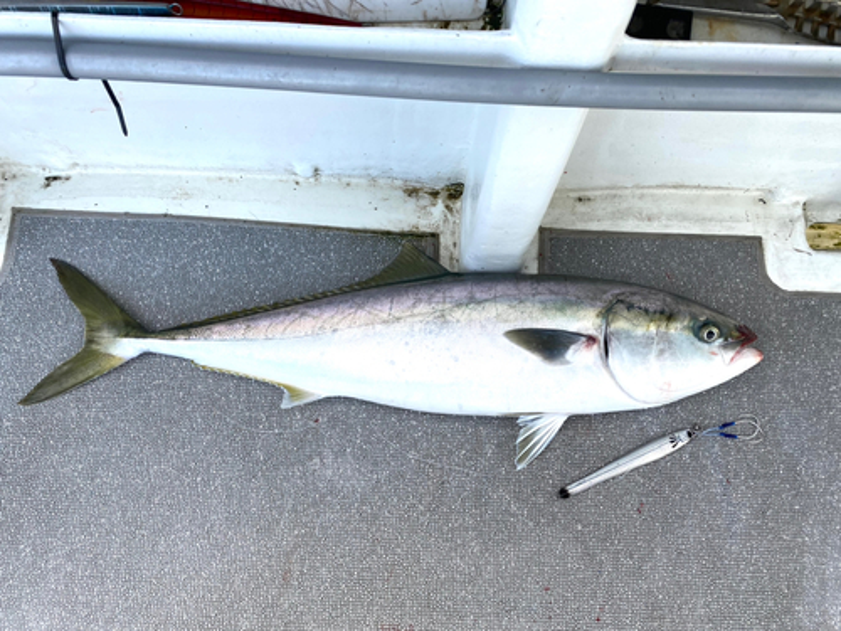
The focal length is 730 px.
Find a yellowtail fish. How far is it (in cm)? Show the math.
Position in the image: (444, 347)
Endpoints: (46, 377), (757, 352)
Apparent size = √((757 - 46)² + (377 - 352)²) = 711 px
Real size ≈ 79.2 cm
Distance = focal length · real size / apparent size = 730 · 79.2 / 711 = 81.3 cm
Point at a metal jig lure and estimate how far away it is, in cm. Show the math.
Position in the image: (663, 451)
Endpoints: (559, 492), (756, 419)
Apparent size = √((756 - 559)² + (492 - 419)²) = 210 px
Real size ≈ 24.9 cm
Distance = focal length · real size / apparent size = 730 · 24.9 / 210 = 86.6 cm
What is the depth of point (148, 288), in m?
0.892
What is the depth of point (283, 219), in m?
0.907
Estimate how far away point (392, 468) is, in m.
0.865
